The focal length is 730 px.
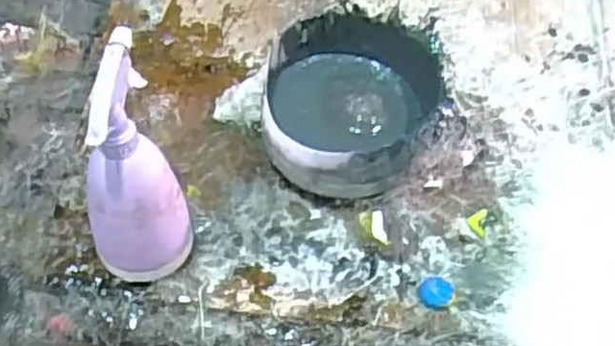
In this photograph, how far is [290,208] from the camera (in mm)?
714

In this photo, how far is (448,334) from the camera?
2.114 ft

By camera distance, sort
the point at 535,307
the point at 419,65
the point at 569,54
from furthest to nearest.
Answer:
the point at 569,54, the point at 419,65, the point at 535,307

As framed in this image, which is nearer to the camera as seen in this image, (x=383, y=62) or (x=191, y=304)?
(x=191, y=304)

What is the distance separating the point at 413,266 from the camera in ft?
2.231

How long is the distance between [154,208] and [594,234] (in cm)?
40.6

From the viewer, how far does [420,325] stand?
2.133 ft

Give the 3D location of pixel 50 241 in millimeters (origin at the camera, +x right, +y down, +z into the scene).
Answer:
(-237, 64, 681)

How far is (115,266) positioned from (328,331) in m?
0.194

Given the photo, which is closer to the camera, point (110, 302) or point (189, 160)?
point (110, 302)

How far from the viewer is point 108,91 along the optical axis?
53.3cm

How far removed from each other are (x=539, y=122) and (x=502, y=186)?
0.096 m

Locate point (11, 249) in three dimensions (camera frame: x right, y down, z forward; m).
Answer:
(-0.276, 0.071, 0.689)

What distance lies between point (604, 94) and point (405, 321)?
0.345m

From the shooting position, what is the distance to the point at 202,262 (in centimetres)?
67.5

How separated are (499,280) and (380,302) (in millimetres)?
113

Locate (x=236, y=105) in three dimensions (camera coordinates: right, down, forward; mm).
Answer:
(-75, -72, 777)

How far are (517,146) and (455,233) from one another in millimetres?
125

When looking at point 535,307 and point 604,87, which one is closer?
point 535,307

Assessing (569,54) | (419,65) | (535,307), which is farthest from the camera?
(569,54)

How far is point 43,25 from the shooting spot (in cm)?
83.9

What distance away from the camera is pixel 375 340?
0.645 meters

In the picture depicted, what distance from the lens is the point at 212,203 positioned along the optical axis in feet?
2.331
